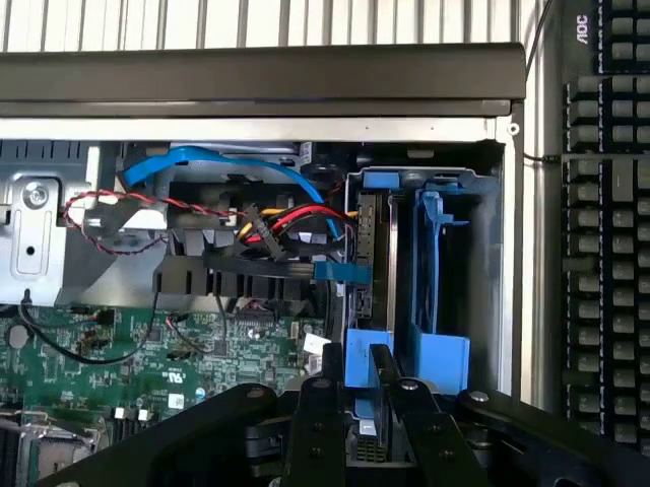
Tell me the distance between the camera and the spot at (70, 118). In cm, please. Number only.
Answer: 19.2
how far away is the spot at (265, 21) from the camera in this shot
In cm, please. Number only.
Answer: 37.0
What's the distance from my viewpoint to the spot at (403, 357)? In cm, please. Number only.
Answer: 20.7
